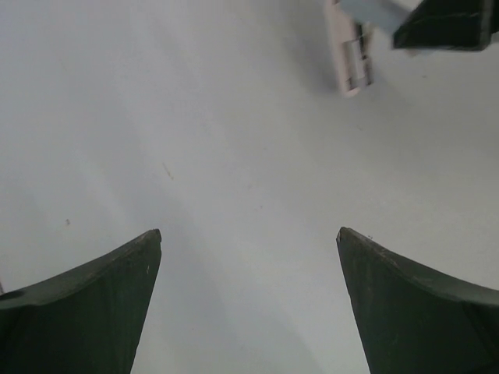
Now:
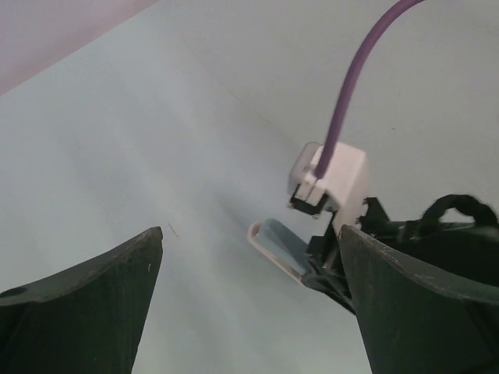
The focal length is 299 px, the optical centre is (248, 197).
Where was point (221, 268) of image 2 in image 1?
[221, 216]
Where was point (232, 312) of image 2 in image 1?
[230, 262]
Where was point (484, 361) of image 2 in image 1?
on the gripper
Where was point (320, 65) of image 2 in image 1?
out of view
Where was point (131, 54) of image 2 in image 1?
out of view
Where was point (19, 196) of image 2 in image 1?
[2, 117]
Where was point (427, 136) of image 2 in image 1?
[470, 92]
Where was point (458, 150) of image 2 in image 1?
out of view
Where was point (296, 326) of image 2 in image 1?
[296, 282]
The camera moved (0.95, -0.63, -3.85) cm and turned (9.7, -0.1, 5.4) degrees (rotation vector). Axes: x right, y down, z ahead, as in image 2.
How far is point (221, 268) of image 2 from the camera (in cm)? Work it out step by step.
Same point in image 1: (221, 216)
Lens distortion: small
Without the rotation = (221, 216) rotated by (-9.7, 0.1, -5.4) degrees = (225, 270)
Shift in x = 225 - 221 = 4 px, too small to triangulate
Estimated depth ≈ 38.3 cm
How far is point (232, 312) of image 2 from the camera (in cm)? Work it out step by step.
Same point in image 1: (230, 262)
Lens distortion: small
Without the rotation = (230, 262) rotated by (-9.7, 0.1, -5.4) degrees = (239, 319)
Shift in x = 239 - 232 = 7 px, too small to triangulate
Estimated depth ≈ 36.6 cm
